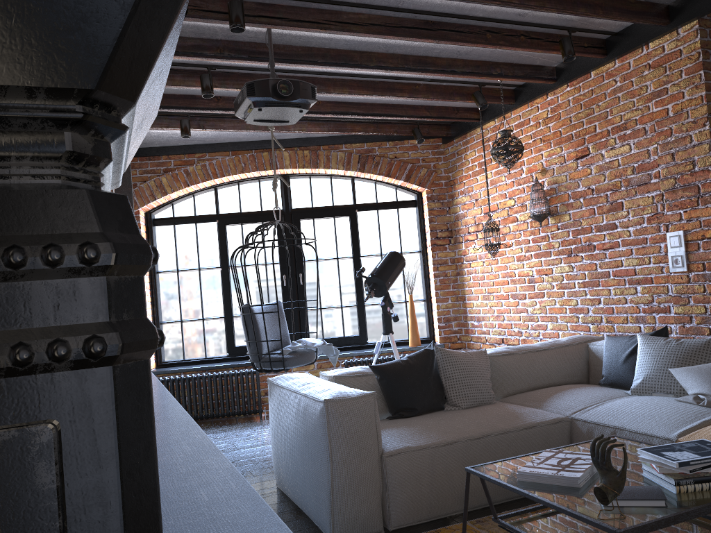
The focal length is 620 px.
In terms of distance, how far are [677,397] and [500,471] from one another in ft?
5.03

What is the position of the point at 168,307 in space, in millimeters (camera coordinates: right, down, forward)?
(-12828, 2511, 42210)

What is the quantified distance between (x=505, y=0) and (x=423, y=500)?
8.61 ft

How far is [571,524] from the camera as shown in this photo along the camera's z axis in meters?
2.27

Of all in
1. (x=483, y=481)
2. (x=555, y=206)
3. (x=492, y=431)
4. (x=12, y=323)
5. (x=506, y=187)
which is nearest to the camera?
(x=12, y=323)

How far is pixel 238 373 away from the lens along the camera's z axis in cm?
590

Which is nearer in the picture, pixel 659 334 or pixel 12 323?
pixel 12 323

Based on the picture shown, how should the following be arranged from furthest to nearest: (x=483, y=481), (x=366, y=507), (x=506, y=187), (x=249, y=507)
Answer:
(x=506, y=187) → (x=366, y=507) → (x=483, y=481) → (x=249, y=507)

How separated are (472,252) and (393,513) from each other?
11.8 ft

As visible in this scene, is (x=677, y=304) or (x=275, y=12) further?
(x=677, y=304)

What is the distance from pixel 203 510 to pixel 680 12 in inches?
161

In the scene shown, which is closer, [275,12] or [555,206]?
[275,12]

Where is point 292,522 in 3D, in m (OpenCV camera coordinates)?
(-0.31, 1.26, 3.07)

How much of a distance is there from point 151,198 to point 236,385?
2.03m

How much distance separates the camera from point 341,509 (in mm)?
2742

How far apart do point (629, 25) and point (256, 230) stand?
2953 mm

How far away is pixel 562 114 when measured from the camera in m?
4.79

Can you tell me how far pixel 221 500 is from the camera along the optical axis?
85 centimetres

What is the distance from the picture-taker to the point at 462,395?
11.6 ft

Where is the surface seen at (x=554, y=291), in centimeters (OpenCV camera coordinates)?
(162, 17, 500)

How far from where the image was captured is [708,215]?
3.70 metres

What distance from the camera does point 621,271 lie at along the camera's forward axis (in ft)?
14.2

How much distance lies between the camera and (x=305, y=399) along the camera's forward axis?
9.95 feet
